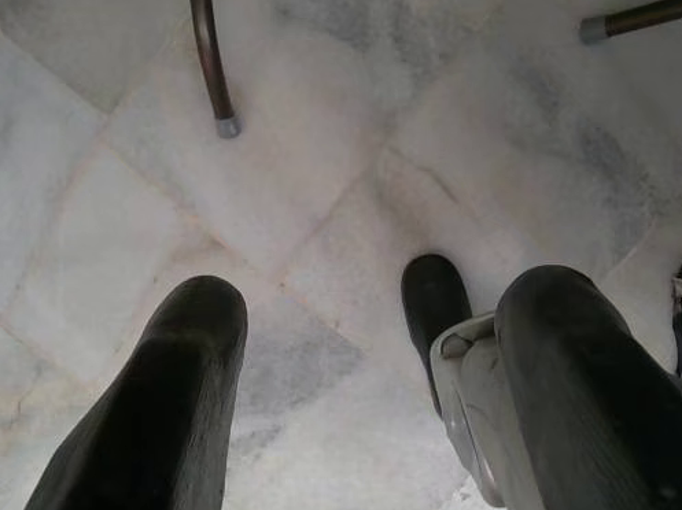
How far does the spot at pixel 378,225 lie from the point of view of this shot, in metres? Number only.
0.618
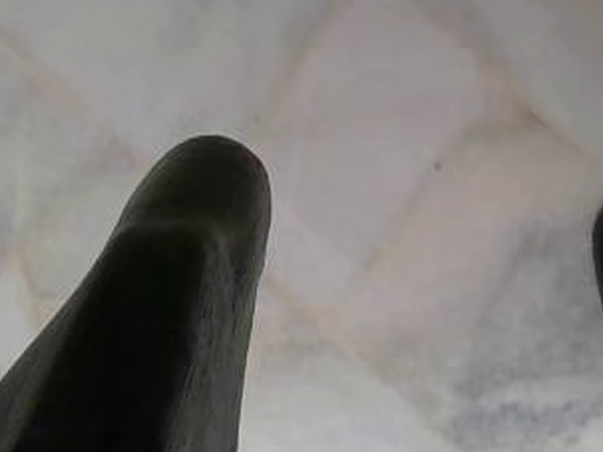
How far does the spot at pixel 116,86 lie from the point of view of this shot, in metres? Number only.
0.700
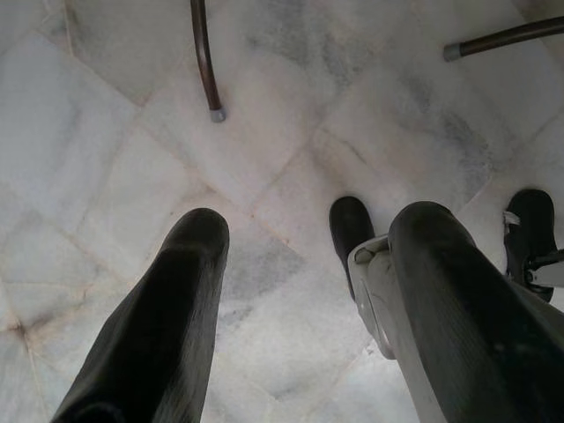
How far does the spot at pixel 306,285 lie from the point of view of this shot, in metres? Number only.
0.629
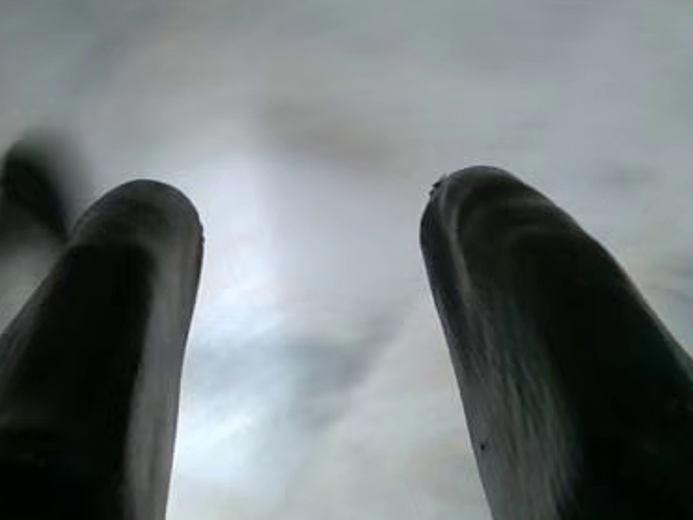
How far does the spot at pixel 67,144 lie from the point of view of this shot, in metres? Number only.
0.611
